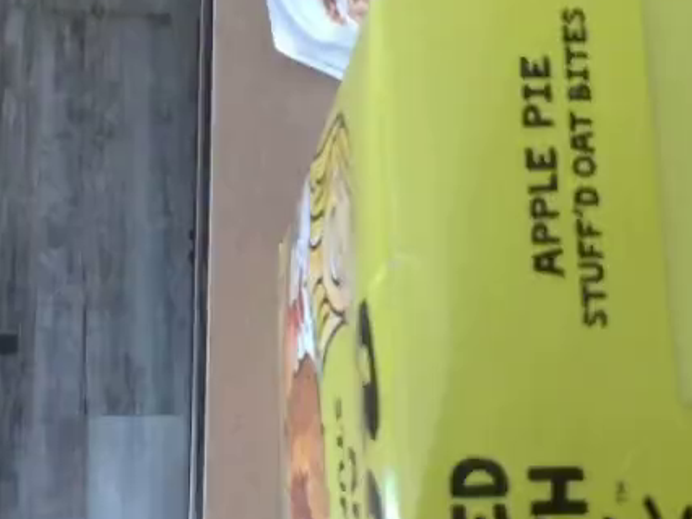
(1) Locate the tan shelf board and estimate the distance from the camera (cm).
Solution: (241,245), 27.3 cm
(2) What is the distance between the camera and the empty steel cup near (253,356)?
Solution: I can't tell, because I don't see any empty steel cup.
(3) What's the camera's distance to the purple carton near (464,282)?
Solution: I can't see the purple carton here.
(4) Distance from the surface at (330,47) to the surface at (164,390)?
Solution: 74.3 cm
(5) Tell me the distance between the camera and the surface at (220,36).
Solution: 28.6 cm
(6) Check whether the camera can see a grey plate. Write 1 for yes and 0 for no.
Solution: 0
